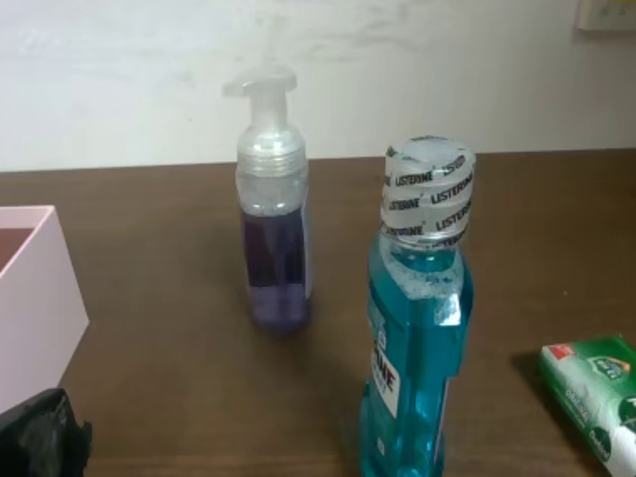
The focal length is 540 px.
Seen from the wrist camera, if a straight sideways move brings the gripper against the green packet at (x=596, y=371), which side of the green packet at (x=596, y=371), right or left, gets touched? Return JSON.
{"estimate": "left"}
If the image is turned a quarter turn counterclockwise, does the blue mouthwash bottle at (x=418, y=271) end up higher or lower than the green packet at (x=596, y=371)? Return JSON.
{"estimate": "lower"}
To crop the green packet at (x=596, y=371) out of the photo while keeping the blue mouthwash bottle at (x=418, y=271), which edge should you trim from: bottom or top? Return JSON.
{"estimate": "bottom"}
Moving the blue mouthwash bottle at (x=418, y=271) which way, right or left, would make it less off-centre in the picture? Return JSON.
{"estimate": "left"}
